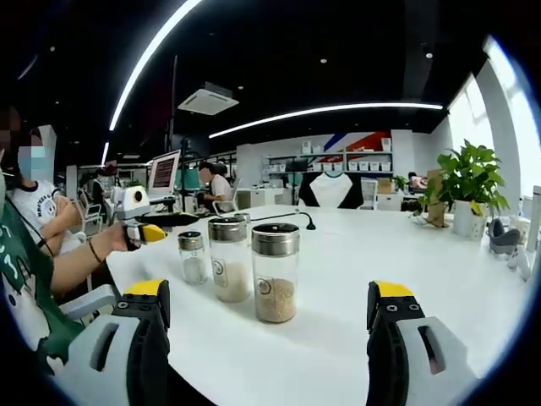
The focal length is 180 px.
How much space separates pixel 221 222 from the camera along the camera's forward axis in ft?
0.747

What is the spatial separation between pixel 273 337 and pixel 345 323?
0.091 m

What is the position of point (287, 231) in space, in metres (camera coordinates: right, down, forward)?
(0.020, 0.029, 0.181)

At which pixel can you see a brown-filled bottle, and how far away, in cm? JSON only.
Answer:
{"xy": [275, 273], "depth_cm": 17.7}

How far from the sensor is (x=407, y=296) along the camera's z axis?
69 mm

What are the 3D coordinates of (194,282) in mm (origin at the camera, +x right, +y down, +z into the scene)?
(-127, 137, 272)

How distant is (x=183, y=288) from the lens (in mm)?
259

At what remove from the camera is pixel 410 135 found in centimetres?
352.8

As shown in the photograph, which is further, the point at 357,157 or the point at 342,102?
the point at 357,157

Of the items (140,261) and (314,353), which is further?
(140,261)

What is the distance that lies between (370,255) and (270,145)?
18.833 feet

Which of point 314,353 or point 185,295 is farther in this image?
point 185,295

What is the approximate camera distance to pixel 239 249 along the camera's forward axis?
0.229m

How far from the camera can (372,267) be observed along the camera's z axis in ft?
1.009

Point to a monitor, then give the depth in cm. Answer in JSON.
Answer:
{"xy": [161, 173], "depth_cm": 90.1}

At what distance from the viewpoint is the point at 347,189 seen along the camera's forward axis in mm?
1144

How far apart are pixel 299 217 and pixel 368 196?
1990 mm

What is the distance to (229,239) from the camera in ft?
0.732

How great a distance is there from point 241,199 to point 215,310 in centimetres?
369.9
